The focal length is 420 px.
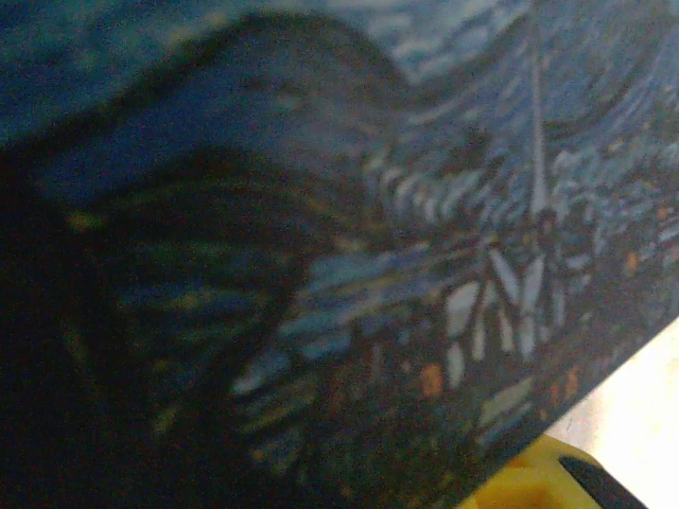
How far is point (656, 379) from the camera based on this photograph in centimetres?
30.2

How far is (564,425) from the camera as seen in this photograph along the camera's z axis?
22.3 cm

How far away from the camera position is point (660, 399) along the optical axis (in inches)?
12.32

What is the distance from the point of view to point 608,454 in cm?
26.6

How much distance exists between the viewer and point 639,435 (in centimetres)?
29.6

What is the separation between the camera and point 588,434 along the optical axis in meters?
0.243

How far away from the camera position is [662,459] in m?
0.335

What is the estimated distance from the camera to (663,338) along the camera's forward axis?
11.79 inches
